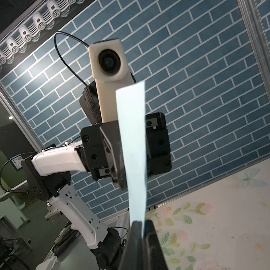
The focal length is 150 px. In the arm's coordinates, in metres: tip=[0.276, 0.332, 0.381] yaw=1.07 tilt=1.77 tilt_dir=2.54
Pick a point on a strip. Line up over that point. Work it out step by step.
Strip: at (132, 140)
Going straight down, the gripper lands at: (139, 226)
Offset right in the image ≈ 0.020 m (as if seen from straight overhead; perspective puts the point's pixel left of the landing spot)
Offset up in the image ≈ -0.004 m
Image right, in the arm's axes = (cos(yaw), sin(yaw)) = (cos(1.07), sin(1.07)) = (0.480, 0.877)
Image up, in the arm's axes = (-sin(yaw), cos(yaw)) = (-0.877, 0.480)
Move = offset right × image right + offset up × image up = 0.020 × (0.480, 0.877) + (-0.004) × (-0.877, 0.480) = (0.013, 0.016) m
Target = tip + move = (0.276, 0.332) + (0.013, 0.016) = (0.289, 0.348) m
Length of the move = √(0.013² + 0.016²) = 0.021 m
Lined up before moving (within 0.02 m)? 0.021 ≥ 0.02, so no
